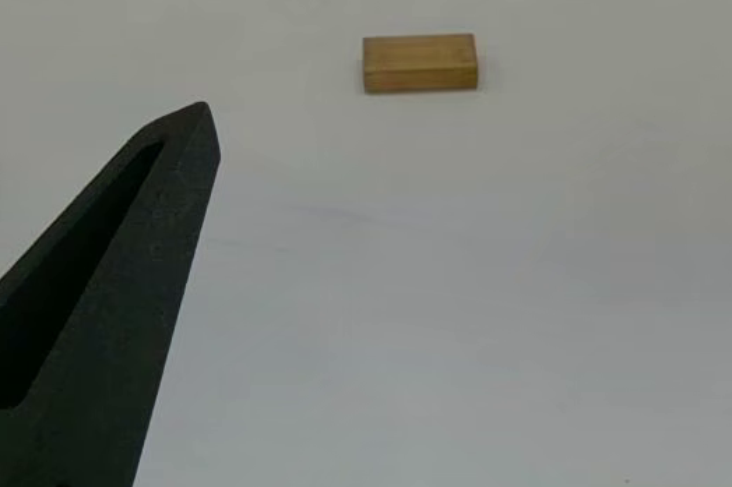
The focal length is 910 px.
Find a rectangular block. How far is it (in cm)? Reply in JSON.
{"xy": [419, 63], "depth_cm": 45.0}
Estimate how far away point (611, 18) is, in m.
0.502
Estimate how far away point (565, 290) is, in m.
0.366
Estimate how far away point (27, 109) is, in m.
0.443
